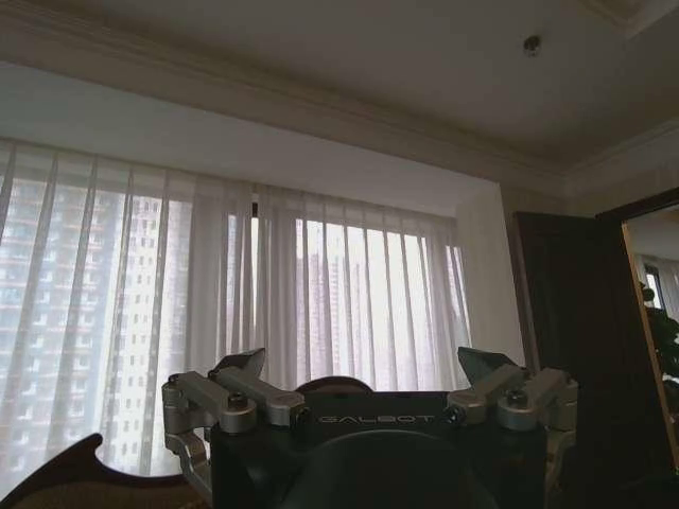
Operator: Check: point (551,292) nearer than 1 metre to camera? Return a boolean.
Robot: false
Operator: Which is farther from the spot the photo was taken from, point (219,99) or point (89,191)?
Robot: point (89,191)
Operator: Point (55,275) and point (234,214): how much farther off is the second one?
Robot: 0.58 metres
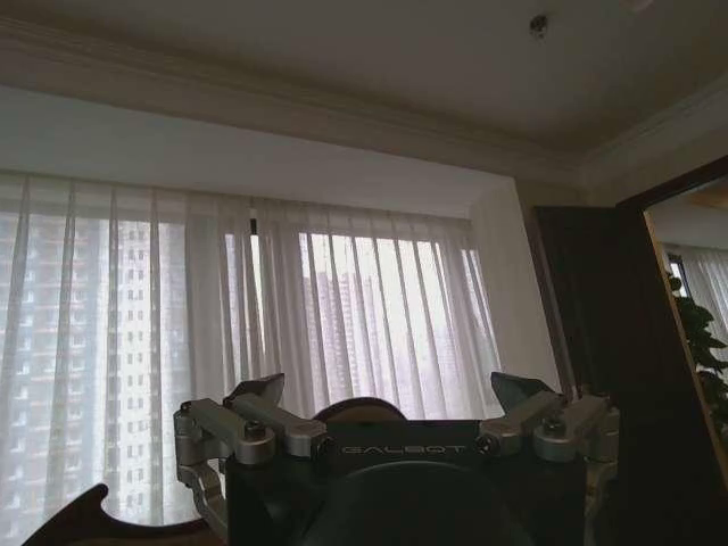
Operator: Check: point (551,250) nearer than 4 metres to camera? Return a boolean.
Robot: true
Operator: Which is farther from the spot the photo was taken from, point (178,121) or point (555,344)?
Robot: point (555,344)
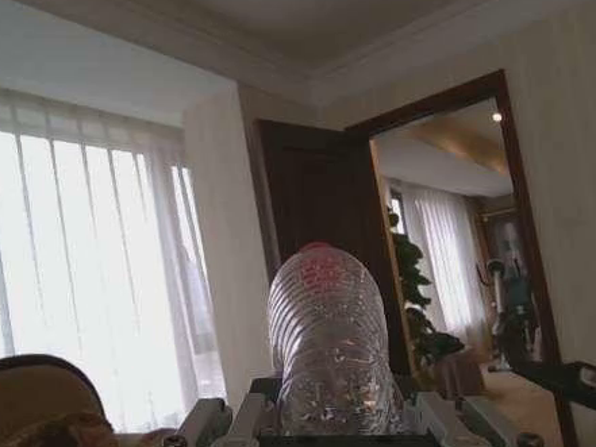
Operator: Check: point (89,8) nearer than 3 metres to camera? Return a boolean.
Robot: true
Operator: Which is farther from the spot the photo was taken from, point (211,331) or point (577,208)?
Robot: point (211,331)
